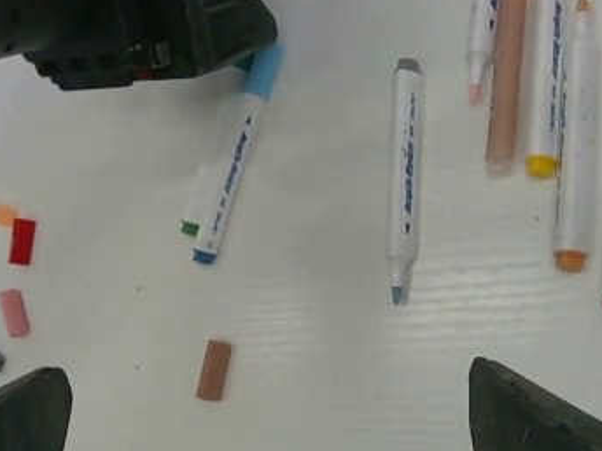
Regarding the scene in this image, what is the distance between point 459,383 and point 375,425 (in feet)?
0.145

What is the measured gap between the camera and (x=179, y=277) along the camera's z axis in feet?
1.251

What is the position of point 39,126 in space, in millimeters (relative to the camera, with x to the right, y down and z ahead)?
(-174, -65, 465)

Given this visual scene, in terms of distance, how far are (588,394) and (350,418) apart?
105 millimetres

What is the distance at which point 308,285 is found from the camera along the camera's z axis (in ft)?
1.110

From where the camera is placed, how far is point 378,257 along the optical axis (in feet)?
1.058

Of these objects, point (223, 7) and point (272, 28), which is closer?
point (223, 7)

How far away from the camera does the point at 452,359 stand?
0.296 m

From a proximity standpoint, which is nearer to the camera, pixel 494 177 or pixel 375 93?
pixel 494 177

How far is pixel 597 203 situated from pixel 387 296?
0.318ft

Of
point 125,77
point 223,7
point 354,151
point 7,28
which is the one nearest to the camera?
point 7,28

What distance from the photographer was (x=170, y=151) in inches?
15.76

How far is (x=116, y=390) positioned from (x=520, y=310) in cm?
23.2

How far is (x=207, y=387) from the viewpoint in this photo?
1.152ft

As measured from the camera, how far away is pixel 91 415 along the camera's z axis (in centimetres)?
39.7

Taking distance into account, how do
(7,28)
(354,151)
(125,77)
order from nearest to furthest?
(7,28) < (125,77) < (354,151)

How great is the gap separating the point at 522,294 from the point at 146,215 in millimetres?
218

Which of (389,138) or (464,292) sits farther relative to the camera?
(389,138)

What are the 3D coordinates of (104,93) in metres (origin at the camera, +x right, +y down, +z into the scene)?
(-0.123, -0.082, 0.437)

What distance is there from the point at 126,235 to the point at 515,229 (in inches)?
8.81

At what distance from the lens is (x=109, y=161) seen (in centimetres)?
42.4

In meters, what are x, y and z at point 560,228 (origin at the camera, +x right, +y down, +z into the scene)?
(0.103, 0.001, 0.277)

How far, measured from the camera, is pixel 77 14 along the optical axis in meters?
0.275
